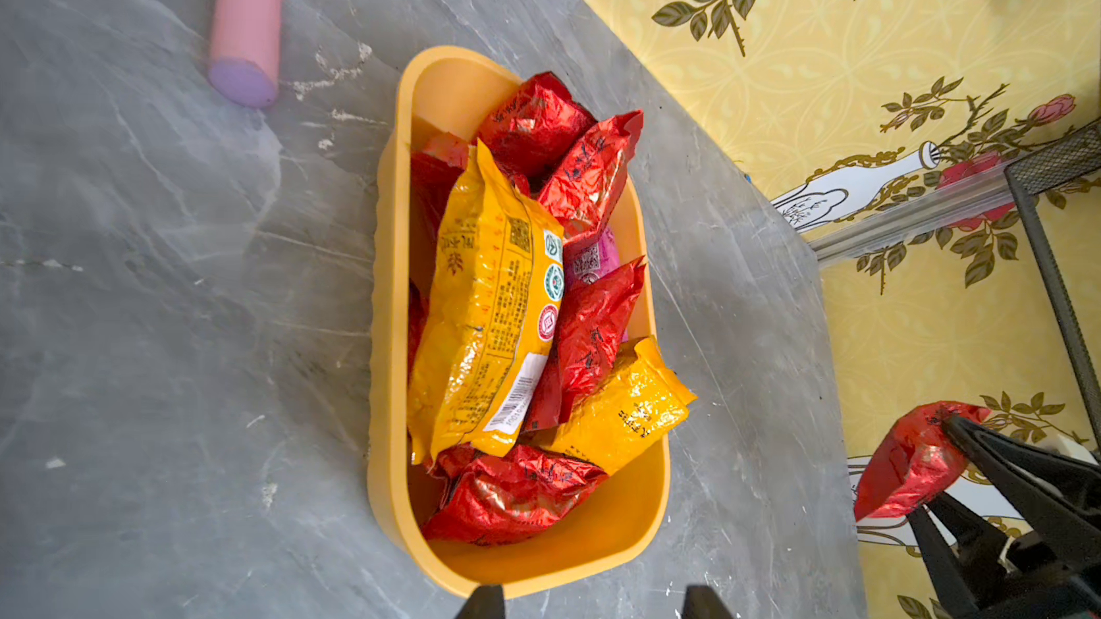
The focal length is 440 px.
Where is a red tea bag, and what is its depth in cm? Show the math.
Position in the image: (581, 192)
Edge pixels: (561, 160), (622, 188)
Apparent size = sqrt((622 - 561)**2 + (188 - 160)**2) = 67 px
Actual size ~ 3.6 cm
Distance from the camera = focal length * actual size / apparent size = 440 * 3.6 / 67 = 23.6 cm
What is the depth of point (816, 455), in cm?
61.1
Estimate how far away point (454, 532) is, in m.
0.205
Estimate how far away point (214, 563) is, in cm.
16.7
